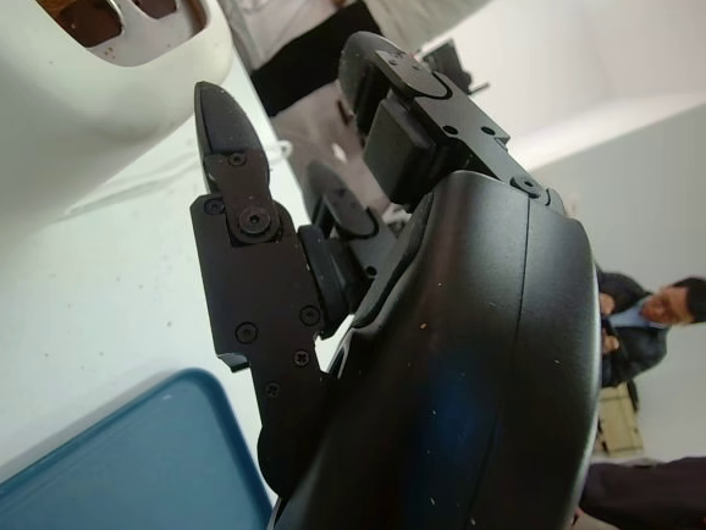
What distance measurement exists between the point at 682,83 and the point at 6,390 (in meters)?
3.896

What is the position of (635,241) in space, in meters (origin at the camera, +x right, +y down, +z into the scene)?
(2.024, -0.172, 2.702)

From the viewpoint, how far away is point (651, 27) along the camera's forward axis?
2710 mm

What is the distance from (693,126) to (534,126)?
3.496 feet

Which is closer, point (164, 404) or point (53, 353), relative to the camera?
point (53, 353)

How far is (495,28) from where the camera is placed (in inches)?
122.61

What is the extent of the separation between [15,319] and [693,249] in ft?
11.799

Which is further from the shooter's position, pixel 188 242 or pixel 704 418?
pixel 704 418

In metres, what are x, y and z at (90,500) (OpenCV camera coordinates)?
(-0.143, 0.128, 0.193)

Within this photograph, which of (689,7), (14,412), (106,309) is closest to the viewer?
(14,412)

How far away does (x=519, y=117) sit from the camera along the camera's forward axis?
3.236 meters

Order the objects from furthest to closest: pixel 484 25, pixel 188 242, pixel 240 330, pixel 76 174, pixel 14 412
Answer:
pixel 484 25 > pixel 188 242 > pixel 14 412 > pixel 76 174 > pixel 240 330

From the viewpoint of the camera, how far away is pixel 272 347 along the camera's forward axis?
0.073 meters

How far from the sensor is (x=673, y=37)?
8.574 feet

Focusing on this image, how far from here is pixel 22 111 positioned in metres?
0.078

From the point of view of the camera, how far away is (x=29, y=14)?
0.073 metres

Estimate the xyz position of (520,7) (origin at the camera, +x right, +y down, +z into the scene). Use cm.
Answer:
(140.9, -216.0, 307.0)

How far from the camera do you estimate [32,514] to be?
0.168 meters

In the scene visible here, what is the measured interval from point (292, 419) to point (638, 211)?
3.333 meters

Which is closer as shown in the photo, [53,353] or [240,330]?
[240,330]

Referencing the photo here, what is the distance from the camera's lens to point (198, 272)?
0.312 m

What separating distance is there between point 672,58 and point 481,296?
381.8cm

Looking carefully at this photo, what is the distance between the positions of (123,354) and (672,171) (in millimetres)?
3427
